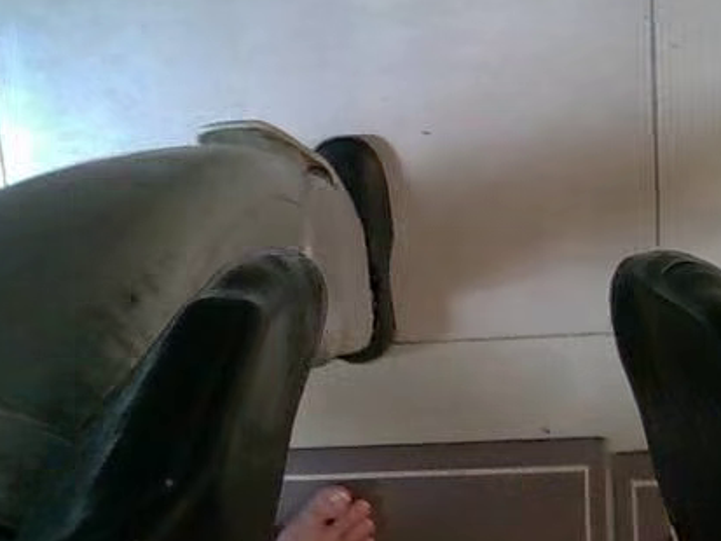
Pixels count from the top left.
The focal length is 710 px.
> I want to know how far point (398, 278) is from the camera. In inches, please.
24.6 in
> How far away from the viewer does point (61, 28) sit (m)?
0.618 m
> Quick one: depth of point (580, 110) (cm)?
56.3 cm
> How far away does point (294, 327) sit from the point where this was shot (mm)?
90 mm
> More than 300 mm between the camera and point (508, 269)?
Yep
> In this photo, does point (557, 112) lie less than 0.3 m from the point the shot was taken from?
Nope
